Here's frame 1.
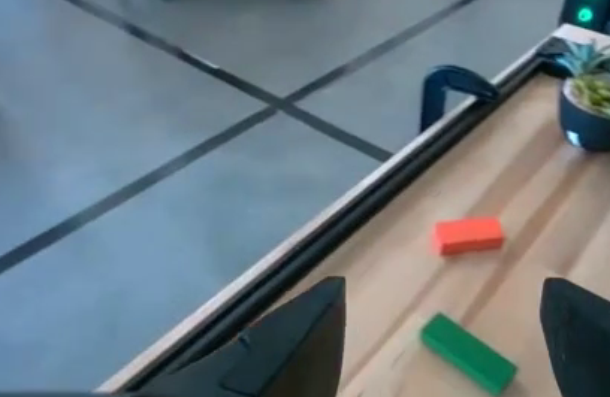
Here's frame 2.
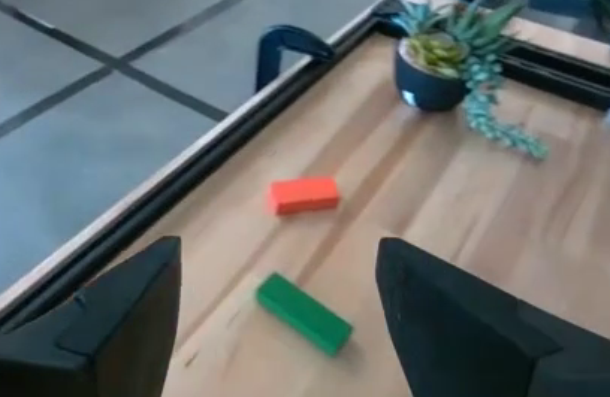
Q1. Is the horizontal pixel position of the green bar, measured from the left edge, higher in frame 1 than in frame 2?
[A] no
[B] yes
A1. B

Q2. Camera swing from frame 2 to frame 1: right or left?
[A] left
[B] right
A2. A

